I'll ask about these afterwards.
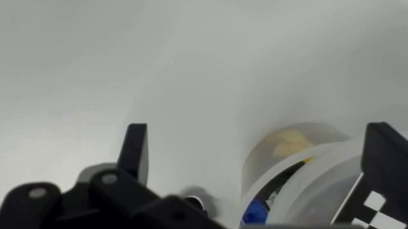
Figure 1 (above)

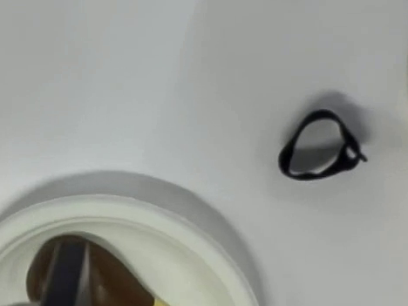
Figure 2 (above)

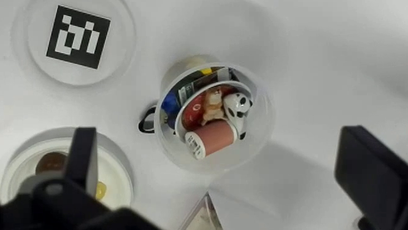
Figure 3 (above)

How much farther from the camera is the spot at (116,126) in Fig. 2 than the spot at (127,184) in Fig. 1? 16.8 cm
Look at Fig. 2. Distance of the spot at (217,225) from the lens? 29.4 cm
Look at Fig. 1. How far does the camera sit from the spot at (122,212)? 10.1 cm
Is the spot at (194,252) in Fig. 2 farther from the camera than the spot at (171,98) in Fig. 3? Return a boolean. False
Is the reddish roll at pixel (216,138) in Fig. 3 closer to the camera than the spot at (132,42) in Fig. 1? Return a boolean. False
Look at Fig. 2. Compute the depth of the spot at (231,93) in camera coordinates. 27.7 cm
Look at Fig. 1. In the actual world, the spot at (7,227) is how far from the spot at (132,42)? 17.8 cm
